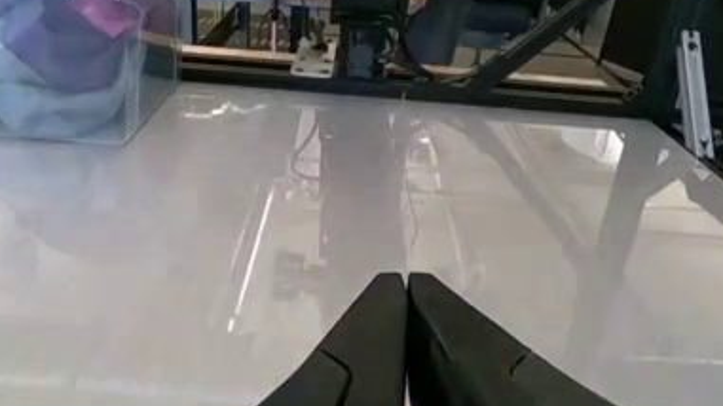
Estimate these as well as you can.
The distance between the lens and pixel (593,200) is 53cm.
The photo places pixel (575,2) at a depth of 70cm.
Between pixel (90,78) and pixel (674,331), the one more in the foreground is pixel (674,331).
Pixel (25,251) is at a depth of 39cm.
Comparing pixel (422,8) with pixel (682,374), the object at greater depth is pixel (422,8).
